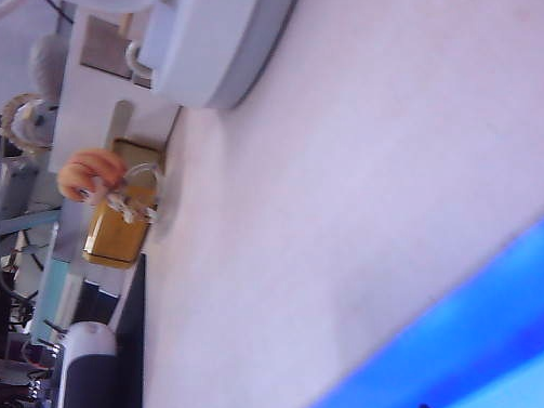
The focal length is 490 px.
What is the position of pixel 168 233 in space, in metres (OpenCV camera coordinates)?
(-0.094, 0.027, 0.448)

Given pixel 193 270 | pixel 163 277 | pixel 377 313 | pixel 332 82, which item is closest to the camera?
pixel 377 313

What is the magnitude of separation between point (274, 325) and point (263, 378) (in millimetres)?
20

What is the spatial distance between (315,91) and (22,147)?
513mm

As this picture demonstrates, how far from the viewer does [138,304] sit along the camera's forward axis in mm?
483

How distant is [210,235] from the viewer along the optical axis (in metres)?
0.31

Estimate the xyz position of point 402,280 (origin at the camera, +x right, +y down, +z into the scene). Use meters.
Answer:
(0.033, 0.019, 0.123)

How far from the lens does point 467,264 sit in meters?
0.10

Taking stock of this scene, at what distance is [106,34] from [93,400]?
0.34 m

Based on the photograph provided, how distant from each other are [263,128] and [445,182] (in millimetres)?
154

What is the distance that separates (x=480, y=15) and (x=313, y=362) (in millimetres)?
107

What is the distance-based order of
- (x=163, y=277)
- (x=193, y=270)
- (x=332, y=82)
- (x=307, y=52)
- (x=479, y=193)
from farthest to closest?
(x=163, y=277) > (x=193, y=270) > (x=307, y=52) > (x=332, y=82) > (x=479, y=193)

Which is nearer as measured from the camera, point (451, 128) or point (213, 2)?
point (451, 128)

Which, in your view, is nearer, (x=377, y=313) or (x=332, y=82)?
(x=377, y=313)

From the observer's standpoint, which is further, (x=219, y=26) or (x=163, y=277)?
(x=163, y=277)

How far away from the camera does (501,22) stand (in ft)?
0.37

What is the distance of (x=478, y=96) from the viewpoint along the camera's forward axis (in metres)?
0.11

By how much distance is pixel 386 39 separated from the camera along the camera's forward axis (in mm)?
160

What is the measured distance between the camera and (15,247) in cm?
88.9

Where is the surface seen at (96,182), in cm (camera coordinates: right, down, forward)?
(-15.1, -1.9, 42.8)

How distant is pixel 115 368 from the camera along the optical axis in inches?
16.30

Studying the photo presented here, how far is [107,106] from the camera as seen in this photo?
1.835ft

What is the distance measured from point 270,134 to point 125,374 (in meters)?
0.29
